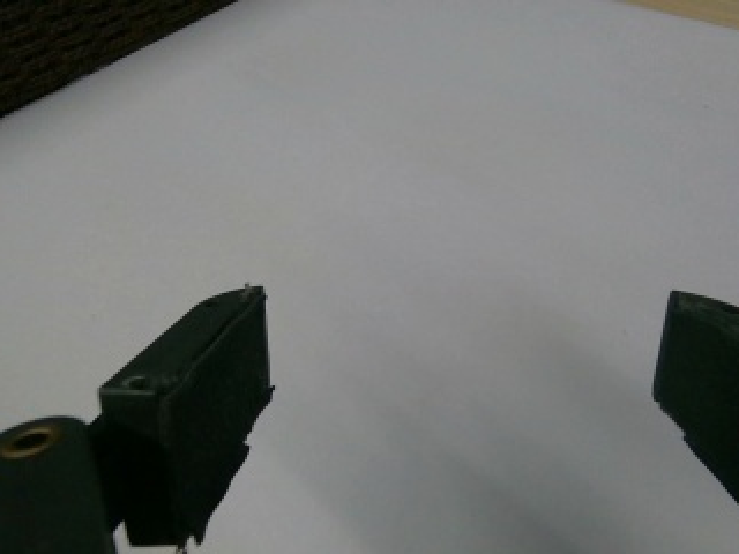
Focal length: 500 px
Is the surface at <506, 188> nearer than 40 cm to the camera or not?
yes
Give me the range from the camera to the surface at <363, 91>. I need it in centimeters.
Estimated at 31.3 cm.
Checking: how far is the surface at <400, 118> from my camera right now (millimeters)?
290 mm or so.
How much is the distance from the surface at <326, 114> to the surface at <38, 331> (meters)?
About 0.185 m.
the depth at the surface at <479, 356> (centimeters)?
Estimated at 19.1 cm.
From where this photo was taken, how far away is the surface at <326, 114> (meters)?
Close to 0.304 m.
